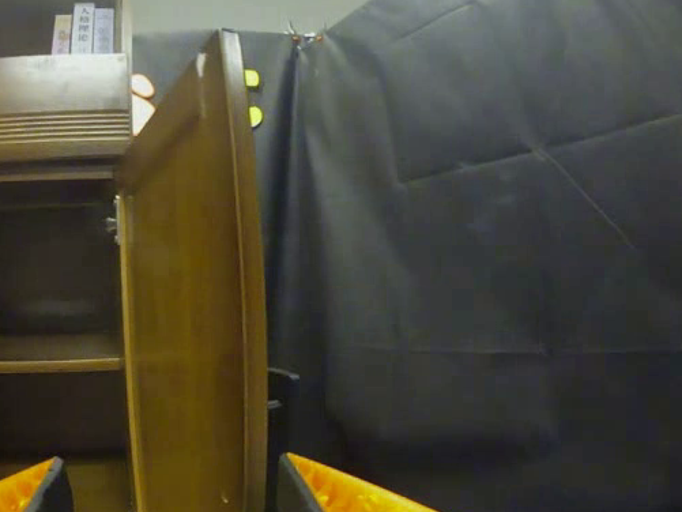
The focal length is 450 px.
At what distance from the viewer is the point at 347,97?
4.025 ft

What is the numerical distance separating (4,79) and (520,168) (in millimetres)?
898

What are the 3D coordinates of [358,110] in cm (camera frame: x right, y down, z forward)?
(7.6, -45.6, 119.1)

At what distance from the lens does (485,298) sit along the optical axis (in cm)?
86.7

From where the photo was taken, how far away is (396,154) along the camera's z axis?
42.52 inches

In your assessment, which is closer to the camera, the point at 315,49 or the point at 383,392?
the point at 383,392

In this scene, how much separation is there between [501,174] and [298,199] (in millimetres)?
624

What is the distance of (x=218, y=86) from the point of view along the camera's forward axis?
19.8cm

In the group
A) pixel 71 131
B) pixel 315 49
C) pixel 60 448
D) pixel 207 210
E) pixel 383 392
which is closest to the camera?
pixel 207 210

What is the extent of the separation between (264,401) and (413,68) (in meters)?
1.113

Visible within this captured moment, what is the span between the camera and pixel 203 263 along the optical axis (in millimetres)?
222

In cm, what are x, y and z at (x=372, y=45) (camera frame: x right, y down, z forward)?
(15.1, -70.5, 119.9)

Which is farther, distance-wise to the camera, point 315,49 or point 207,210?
point 315,49

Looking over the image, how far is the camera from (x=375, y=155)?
1125mm

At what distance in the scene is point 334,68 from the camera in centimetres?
129.3

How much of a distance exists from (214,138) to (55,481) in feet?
0.618

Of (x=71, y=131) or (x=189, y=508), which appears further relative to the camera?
(x=71, y=131)

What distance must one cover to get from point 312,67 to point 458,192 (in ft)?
2.507

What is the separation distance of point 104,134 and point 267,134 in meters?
0.946

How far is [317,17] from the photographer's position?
4.965ft

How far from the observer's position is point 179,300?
263mm

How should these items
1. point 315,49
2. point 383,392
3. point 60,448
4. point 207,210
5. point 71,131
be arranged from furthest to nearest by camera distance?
1. point 315,49
2. point 383,392
3. point 60,448
4. point 71,131
5. point 207,210

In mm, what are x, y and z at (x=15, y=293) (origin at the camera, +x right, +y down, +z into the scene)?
(-565, 77, 611)
